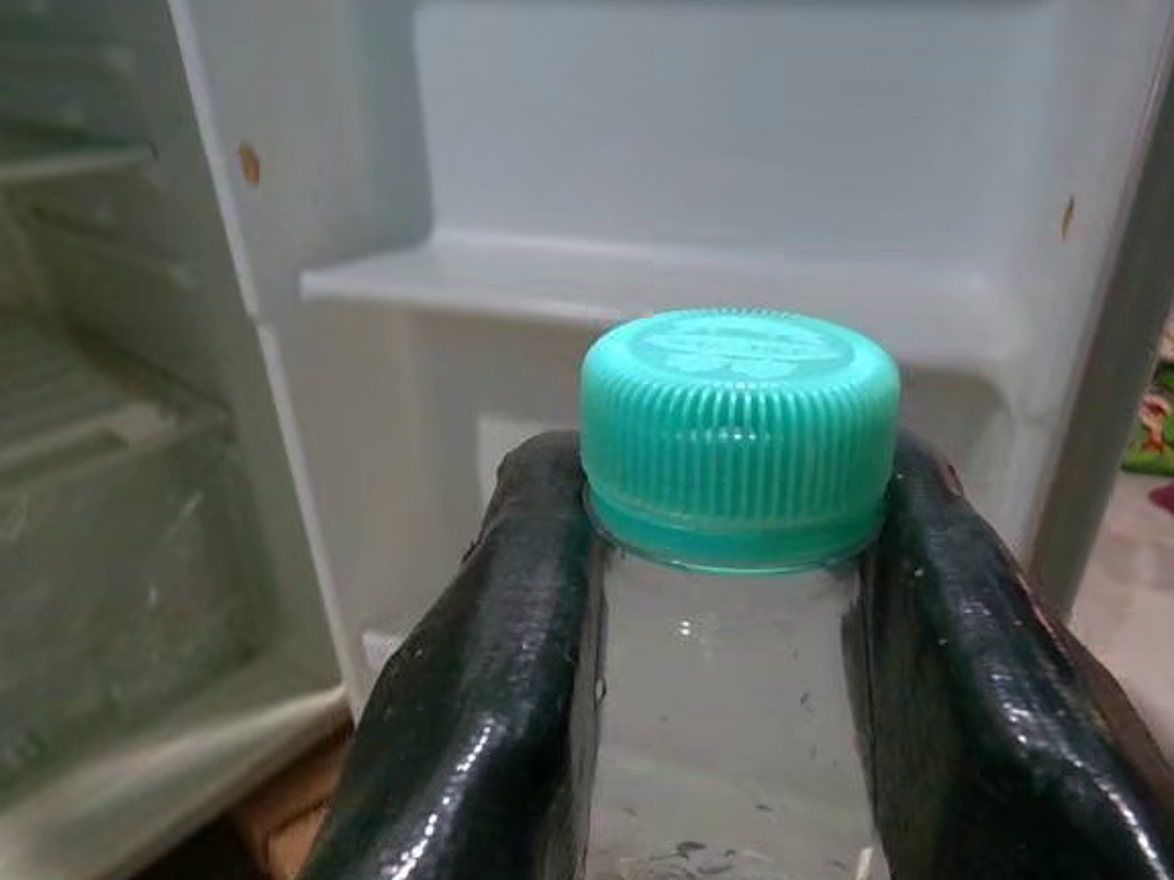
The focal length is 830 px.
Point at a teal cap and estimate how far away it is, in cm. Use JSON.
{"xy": [738, 427], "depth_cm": 6.7}
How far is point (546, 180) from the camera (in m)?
0.390
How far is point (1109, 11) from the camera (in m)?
0.257
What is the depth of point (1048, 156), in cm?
29.9
